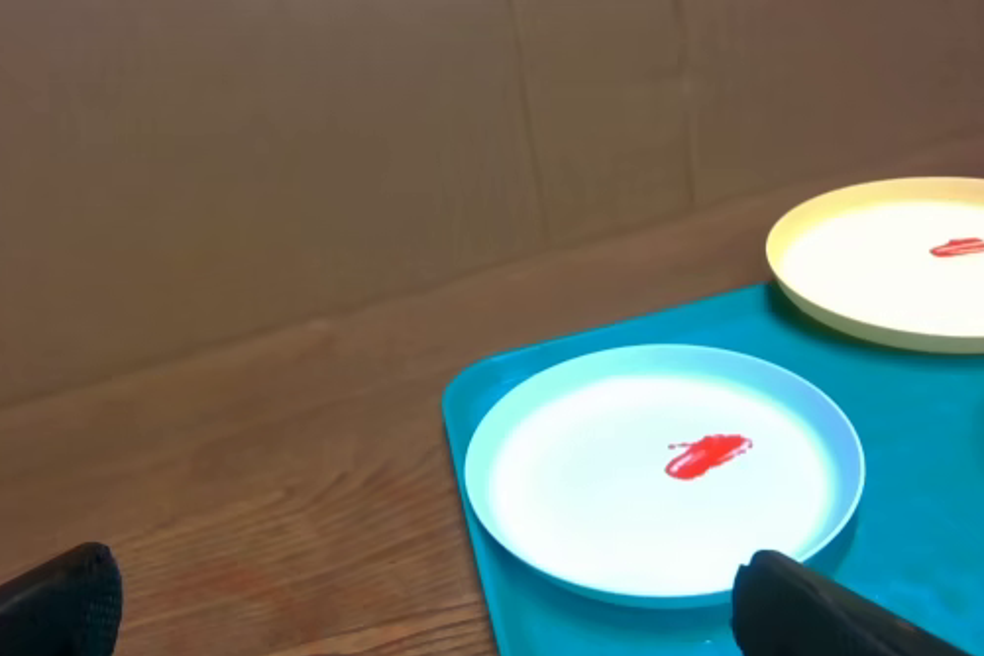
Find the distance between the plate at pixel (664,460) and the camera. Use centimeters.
33.0 centimeters
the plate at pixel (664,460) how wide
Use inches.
7.1 inches
